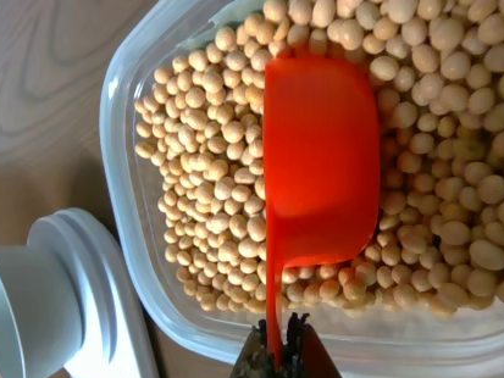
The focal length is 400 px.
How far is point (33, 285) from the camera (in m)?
0.275
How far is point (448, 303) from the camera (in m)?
0.096
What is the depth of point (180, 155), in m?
0.154
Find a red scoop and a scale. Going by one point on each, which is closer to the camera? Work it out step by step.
Red scoop: pixel (320, 134), depth ≈ 9.8 cm
Scale: pixel (111, 366), depth ≈ 32.1 cm
Comparison: 9.8 < 32.1
Closer: red scoop
